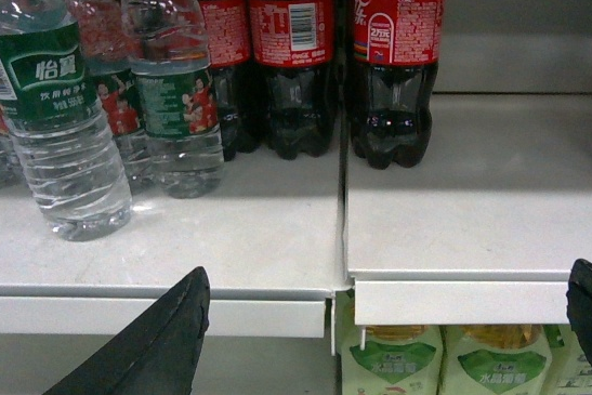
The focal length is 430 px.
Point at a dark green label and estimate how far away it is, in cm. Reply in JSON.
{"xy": [180, 106], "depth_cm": 34.7}
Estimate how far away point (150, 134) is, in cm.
35.8
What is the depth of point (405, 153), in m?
0.41
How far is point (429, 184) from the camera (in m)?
0.40
